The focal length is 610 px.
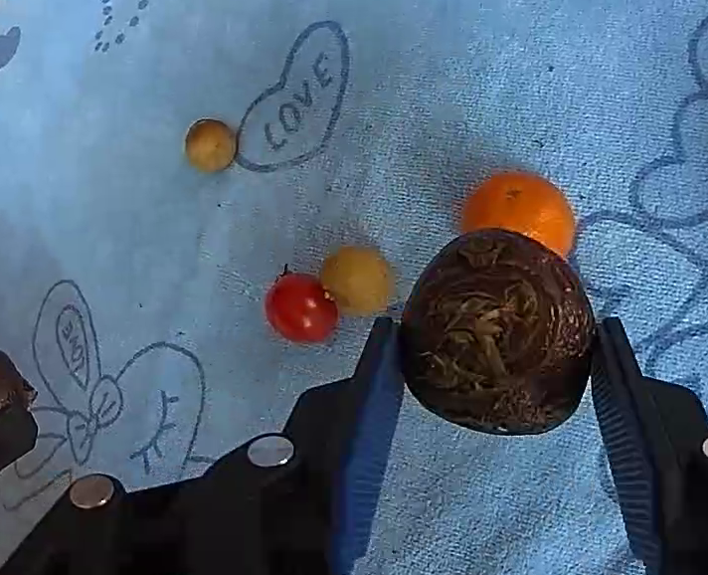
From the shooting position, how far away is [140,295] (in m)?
0.306

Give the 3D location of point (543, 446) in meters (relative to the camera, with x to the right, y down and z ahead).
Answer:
(0.063, 0.057, 0.201)

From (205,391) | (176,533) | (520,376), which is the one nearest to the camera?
(176,533)

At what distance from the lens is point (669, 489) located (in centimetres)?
6.8

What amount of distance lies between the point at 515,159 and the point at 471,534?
0.143 metres

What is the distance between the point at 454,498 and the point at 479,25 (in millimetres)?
195

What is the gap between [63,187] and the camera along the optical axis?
35.8 centimetres

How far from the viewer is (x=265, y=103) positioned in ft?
0.966

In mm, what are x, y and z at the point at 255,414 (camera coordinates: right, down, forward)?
(-44, 55, 260)

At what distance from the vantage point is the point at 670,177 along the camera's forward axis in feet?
0.643

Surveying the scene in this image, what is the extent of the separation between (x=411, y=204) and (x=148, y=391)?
16.0 cm

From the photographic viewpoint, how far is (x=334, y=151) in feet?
0.883

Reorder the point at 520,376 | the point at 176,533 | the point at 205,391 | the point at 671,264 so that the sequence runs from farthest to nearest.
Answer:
the point at 205,391 > the point at 671,264 > the point at 520,376 > the point at 176,533

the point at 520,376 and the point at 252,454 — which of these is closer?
the point at 252,454

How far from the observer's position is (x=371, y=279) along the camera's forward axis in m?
0.226

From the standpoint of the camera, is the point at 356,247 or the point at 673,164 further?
the point at 356,247

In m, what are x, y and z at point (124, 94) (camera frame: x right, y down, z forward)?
(-0.147, -0.112, 0.350)

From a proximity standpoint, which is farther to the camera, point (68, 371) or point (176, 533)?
point (68, 371)

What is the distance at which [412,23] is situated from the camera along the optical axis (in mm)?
263

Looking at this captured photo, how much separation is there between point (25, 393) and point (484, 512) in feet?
0.593

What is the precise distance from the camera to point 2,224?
0.367 metres

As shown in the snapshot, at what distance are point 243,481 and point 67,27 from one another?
407 millimetres

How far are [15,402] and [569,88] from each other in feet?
0.835
